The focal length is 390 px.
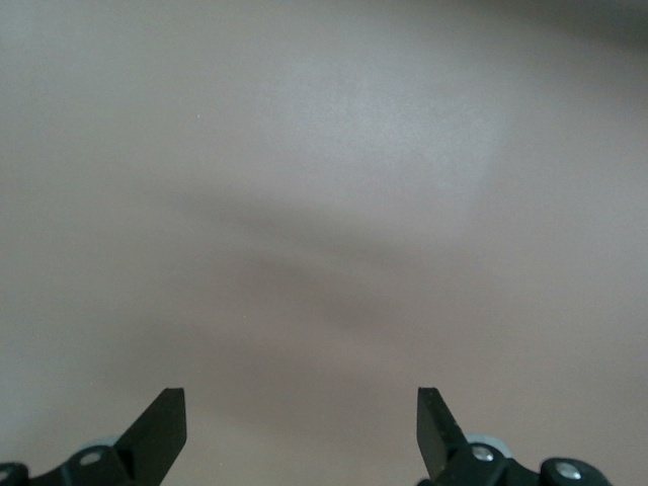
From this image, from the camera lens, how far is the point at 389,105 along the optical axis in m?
0.50

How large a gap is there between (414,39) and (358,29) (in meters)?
0.07

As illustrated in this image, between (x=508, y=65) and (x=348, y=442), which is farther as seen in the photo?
(x=348, y=442)

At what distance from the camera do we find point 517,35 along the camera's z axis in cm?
47.4

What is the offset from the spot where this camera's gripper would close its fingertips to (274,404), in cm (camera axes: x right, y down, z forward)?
(-7.0, 17.9, 43.6)

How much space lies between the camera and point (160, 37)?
49.7cm

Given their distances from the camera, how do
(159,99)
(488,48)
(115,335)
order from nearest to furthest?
(488,48)
(159,99)
(115,335)

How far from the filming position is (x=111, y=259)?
565mm

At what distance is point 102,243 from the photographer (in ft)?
1.84

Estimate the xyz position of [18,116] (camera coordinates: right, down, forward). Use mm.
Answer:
(-418, -177, 528)

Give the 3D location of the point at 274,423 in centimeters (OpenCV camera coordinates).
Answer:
(-8.1, 27.4, 60.8)

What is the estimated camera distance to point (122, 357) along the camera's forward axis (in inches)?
23.57

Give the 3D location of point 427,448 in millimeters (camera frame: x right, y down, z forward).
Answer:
(34, 67, 130)

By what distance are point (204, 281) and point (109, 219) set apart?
0.16 m

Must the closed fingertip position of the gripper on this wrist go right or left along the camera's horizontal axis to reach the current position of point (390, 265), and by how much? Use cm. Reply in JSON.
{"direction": "right", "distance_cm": 9.8}

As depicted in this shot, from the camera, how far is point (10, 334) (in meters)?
0.60

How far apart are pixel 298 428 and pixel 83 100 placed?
561 millimetres

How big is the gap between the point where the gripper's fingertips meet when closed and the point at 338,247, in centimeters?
38.5

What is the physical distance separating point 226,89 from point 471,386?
0.54 m

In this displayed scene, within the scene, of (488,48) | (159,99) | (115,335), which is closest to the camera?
(488,48)

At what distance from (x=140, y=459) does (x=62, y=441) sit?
69.4cm

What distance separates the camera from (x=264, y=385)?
595mm

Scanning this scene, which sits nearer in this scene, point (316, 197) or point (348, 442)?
point (316, 197)

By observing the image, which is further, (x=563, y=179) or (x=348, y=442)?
(x=348, y=442)

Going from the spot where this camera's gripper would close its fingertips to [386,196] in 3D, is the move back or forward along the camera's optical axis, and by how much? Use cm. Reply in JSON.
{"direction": "forward", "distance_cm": 36.1}

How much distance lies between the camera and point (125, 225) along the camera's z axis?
1.815 feet

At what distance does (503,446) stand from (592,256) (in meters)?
0.31
